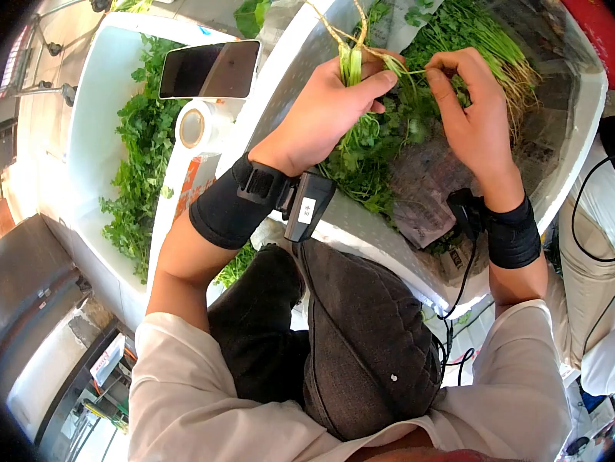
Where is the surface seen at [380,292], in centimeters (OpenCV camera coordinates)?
(7.2, 6.2, 22.3)

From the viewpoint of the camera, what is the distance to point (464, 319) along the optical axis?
0.676 metres

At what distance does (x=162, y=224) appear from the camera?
33.9cm

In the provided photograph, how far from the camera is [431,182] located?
0.353 metres

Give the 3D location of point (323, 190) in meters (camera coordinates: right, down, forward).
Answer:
(0.015, -0.038, 0.216)

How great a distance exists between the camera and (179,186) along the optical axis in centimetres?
31.1

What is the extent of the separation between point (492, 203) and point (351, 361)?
216mm

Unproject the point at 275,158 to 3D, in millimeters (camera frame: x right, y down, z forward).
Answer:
(-29, -64, 202)

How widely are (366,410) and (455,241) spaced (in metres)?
0.378

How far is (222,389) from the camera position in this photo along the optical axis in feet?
0.607

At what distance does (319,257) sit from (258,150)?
151mm

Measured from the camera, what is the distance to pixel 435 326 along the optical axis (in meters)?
0.754

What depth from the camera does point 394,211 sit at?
0.416 m

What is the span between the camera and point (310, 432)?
5.27 inches

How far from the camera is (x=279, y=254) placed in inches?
21.32

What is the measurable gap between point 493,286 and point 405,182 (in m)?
0.229
